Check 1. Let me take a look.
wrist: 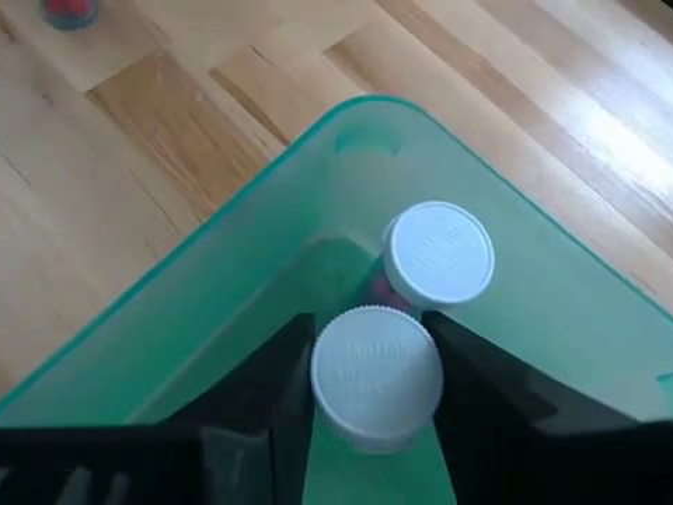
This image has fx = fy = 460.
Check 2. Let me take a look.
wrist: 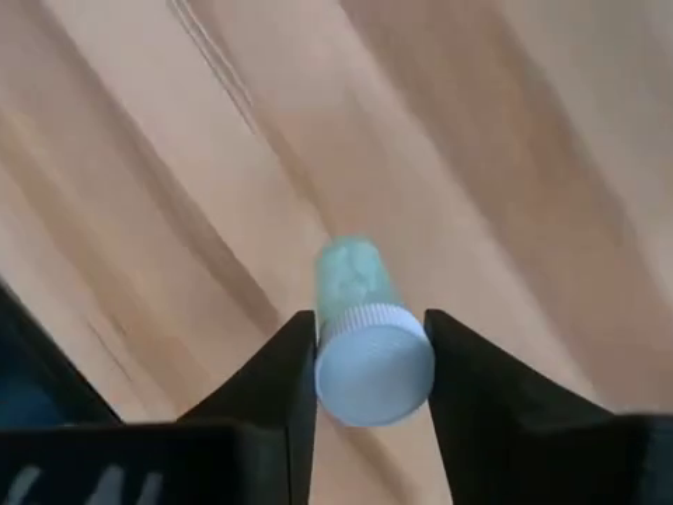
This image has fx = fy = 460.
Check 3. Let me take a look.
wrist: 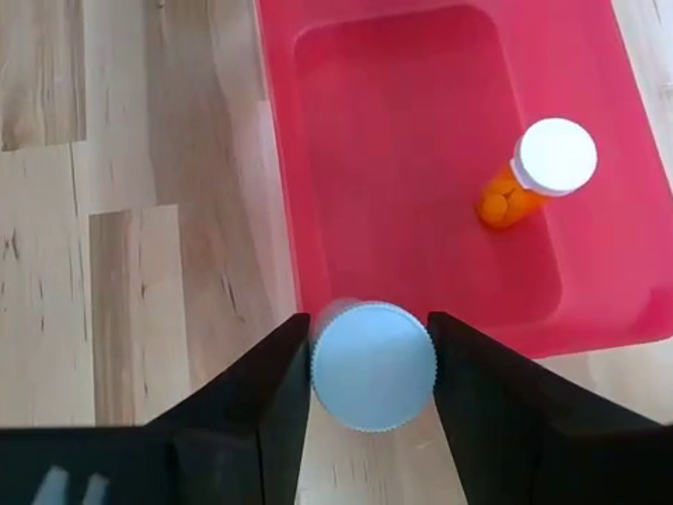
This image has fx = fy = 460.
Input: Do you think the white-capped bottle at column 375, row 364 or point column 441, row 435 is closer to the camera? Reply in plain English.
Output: The nearer one is the white-capped bottle at column 375, row 364.
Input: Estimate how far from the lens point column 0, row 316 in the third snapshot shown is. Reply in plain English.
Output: That's 8.2 in.
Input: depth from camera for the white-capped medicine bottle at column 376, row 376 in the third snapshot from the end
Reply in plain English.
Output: Roughly 3.4 in.
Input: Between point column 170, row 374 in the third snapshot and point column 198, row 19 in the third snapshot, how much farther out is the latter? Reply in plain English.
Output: 1.3 in more distance.
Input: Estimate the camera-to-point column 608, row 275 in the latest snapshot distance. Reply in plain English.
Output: Close to 8.0 in.
